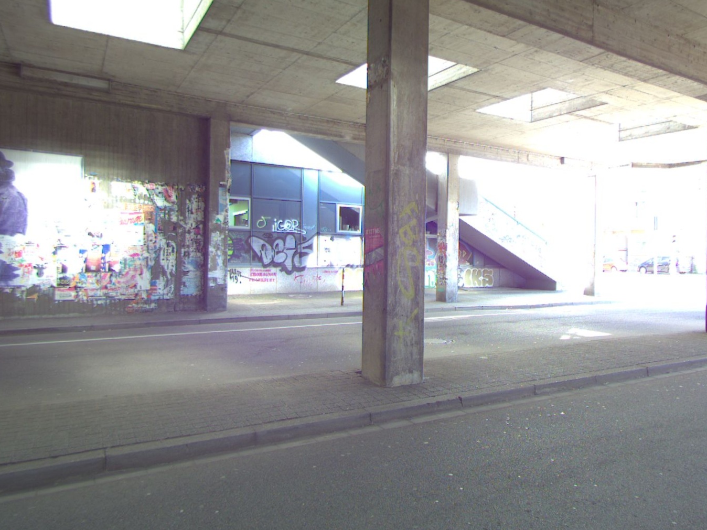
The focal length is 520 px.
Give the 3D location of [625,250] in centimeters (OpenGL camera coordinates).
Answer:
(2826, 142, -5191)

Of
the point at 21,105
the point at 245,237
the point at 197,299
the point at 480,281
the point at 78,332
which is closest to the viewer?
the point at 78,332

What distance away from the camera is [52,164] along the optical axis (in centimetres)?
1112

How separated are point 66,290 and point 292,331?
525cm

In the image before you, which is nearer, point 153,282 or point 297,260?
point 153,282

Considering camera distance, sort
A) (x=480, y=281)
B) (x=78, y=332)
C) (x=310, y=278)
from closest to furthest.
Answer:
(x=78, y=332) < (x=310, y=278) < (x=480, y=281)

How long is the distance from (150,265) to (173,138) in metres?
2.86

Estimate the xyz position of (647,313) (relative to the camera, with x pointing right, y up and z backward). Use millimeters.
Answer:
(7261, -1161, -12336)

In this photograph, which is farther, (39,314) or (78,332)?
(39,314)

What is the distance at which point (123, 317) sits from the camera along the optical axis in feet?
35.8

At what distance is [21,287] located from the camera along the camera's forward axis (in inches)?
431

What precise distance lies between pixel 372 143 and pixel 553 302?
1269 cm

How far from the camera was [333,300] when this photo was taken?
14.8m

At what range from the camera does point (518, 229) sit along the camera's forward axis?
64.5ft

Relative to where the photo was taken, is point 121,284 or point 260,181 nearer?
point 121,284

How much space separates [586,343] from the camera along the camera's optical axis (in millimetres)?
7385

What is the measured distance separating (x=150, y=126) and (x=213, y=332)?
5.28 m

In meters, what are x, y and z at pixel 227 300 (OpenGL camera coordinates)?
(-3.41, -0.92, -14.38)

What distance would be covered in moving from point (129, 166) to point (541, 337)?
939cm

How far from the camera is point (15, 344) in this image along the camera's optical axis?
27.1 feet

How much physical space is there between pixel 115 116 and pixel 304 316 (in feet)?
19.5

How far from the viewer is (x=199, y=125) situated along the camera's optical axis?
490 inches

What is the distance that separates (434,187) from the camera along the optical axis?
637 inches
